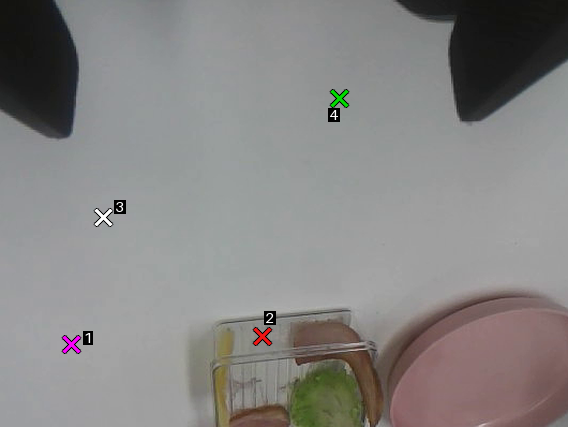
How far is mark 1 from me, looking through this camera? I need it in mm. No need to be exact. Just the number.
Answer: 456
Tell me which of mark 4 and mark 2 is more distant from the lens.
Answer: mark 2
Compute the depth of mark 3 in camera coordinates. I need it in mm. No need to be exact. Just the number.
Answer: 394
